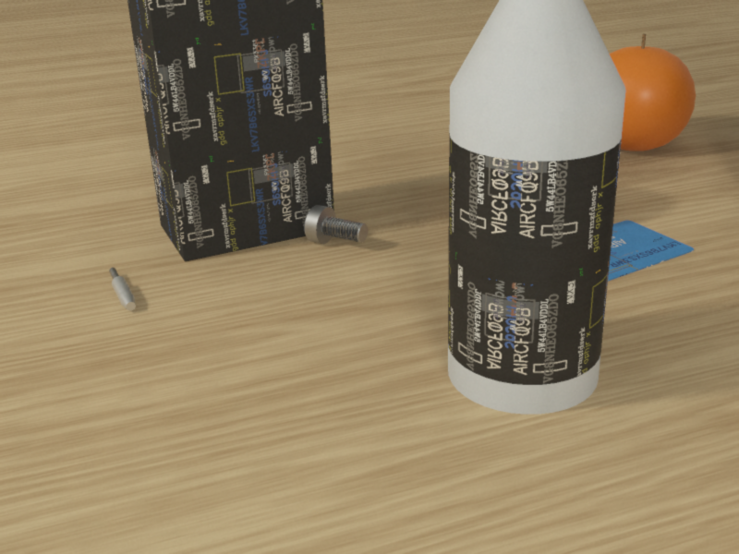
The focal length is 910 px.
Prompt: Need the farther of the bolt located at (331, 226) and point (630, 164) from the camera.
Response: point (630, 164)

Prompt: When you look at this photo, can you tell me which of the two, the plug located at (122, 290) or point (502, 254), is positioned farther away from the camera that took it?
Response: the plug located at (122, 290)

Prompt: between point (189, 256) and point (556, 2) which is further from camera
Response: point (189, 256)

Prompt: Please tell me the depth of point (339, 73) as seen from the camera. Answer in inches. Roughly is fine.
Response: 37 inches

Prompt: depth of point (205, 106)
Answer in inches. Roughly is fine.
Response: 20 inches

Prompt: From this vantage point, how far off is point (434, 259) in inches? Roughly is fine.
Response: 21 inches

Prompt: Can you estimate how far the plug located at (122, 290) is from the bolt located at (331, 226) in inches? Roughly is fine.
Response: 5 inches

